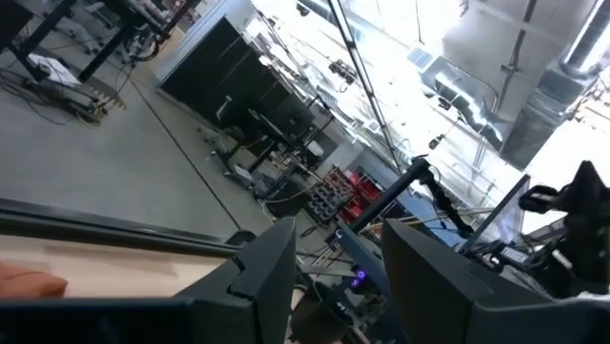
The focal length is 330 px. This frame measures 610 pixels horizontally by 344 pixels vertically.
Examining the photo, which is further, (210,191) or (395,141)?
(395,141)

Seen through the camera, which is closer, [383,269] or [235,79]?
[383,269]

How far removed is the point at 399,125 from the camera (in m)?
4.90

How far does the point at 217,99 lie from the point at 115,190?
267.3 cm

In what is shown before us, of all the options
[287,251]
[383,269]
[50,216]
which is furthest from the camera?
[383,269]

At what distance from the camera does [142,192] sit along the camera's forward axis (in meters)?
2.51

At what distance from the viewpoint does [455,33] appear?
3.59 meters

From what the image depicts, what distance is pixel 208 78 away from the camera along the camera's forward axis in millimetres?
4611

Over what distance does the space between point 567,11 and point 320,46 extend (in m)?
3.04

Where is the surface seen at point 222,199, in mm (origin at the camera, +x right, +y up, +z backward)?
(-852, -289, -3409)

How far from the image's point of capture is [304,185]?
454.1cm

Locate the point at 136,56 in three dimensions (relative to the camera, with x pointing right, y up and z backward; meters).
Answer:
(-2.001, 1.373, -3.936)

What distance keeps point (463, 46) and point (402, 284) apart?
422.9 centimetres

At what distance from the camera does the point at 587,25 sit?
7.500 feet

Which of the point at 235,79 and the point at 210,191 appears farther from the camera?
the point at 235,79

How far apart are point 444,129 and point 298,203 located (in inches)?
91.41

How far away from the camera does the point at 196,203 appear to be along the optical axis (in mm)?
3030

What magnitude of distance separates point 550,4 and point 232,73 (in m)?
3.62

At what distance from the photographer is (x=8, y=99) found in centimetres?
220.2

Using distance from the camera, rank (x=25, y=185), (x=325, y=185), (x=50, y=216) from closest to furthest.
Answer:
(x=50, y=216) → (x=25, y=185) → (x=325, y=185)

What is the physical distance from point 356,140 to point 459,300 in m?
4.92

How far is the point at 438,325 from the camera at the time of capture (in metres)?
0.07

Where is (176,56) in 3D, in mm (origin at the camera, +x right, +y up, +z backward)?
(-1742, 1565, -4486)
